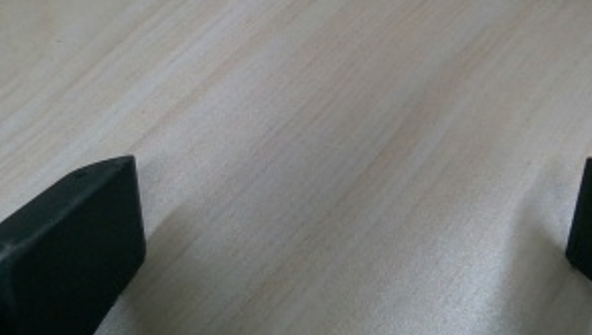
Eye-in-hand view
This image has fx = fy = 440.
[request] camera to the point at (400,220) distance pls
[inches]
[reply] Maybe 4 inches.
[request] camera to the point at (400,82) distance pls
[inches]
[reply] Maybe 5 inches.
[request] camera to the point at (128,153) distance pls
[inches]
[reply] Maybe 4 inches.
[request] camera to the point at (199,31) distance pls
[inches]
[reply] Maybe 5 inches.
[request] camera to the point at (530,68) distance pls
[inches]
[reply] Maybe 5 inches.
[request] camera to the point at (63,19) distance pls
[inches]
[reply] Maybe 5 inches.
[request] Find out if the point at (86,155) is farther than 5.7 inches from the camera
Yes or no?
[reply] no
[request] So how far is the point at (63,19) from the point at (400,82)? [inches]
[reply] I'd say 4 inches.
